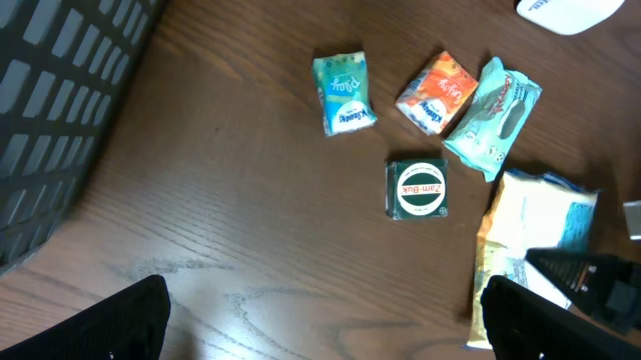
(1) To pick up the dark-green box at [415, 176], how wide is it across, in millimetres? Leave out the unit.
Solution: 65
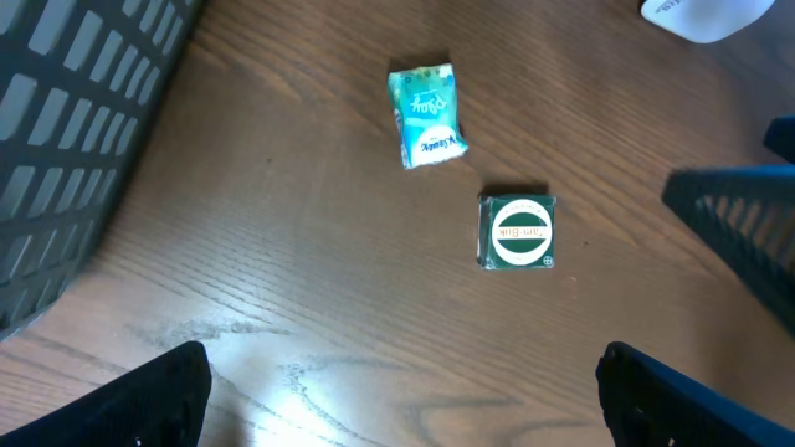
(2) To pick up the small green box at [517, 216], how wide is it across, in millimetres? Leave out the unit.
Solution: 67
